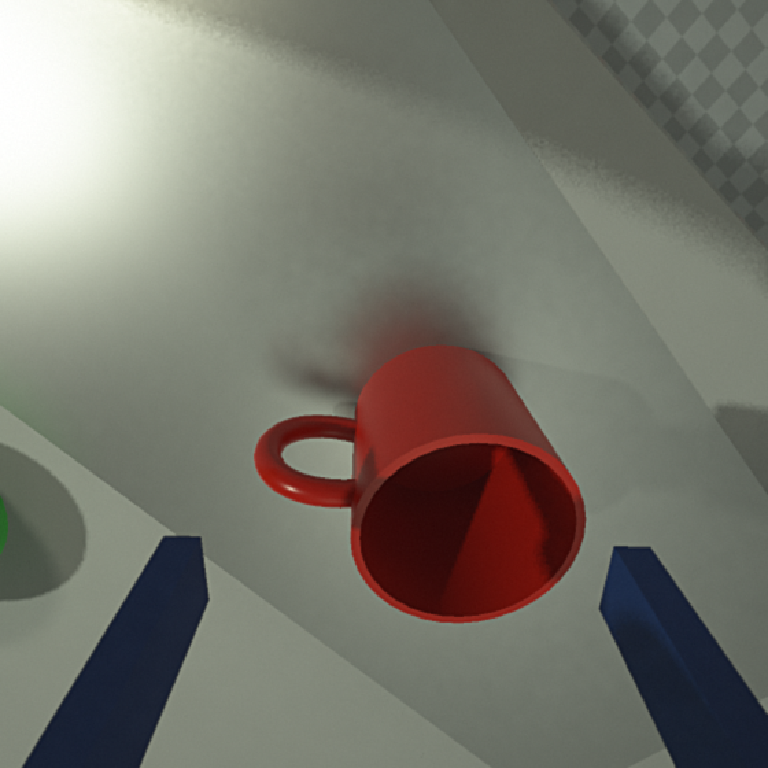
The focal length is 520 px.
1. Horizontal and vertical move so the jaws point at pixel (336,346) (centimeters)? Use signs: + is left and down.
(2.6, -1.7)
2. Horizontal and vertical move so the jaws point at pixel (191,667) (centimeters)? Use signs: + is left and down.
(11.7, 17.7)
3. Tell me the along-axis distance from the gripper's tips to pixel (336,346). Report lengths in centimeters.
11.6
4. Still short of the mug after the jaws advance 20 cm straight ahead?
No
5. Please estimate how far pixel (100,564) lies ahead of the gripper tips along its pointing axis. Report lengths in centimeters.
11.4
